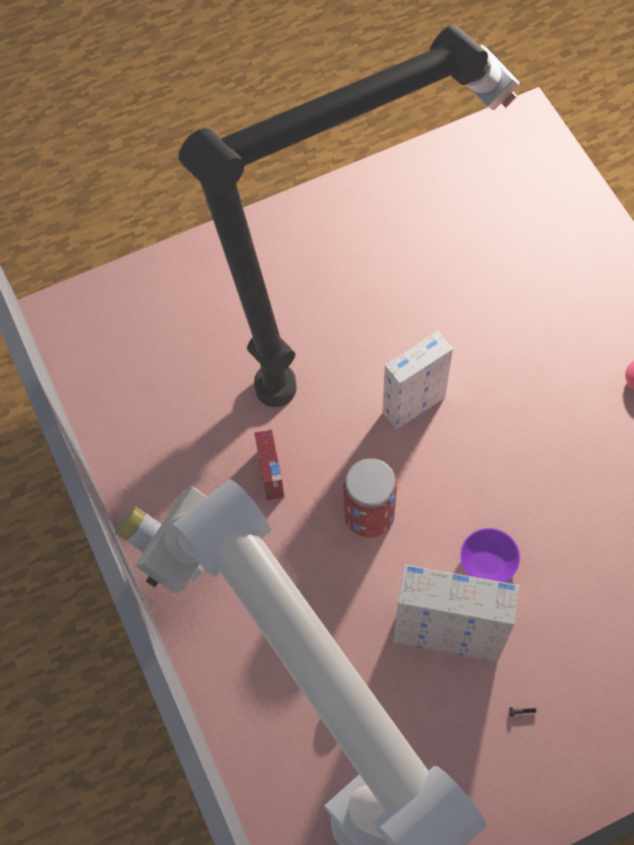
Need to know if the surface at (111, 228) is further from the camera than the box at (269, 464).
Yep.
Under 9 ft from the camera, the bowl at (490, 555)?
Yep.
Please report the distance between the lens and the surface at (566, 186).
7.1 ft.
